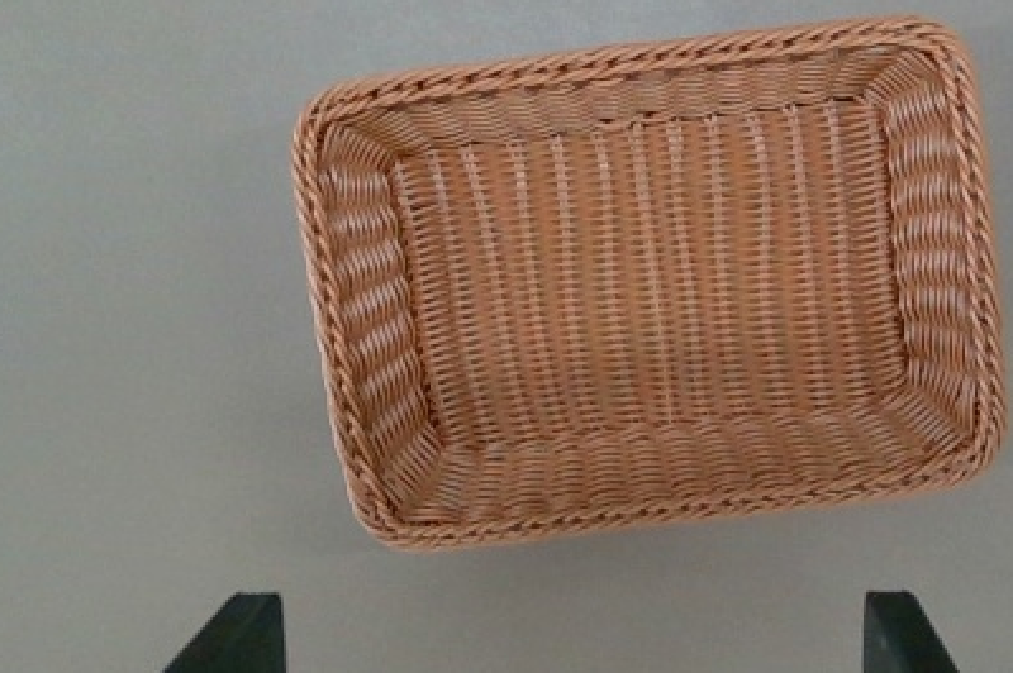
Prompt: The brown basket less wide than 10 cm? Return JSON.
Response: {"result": false}

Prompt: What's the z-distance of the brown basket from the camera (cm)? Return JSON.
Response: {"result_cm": 54.6}

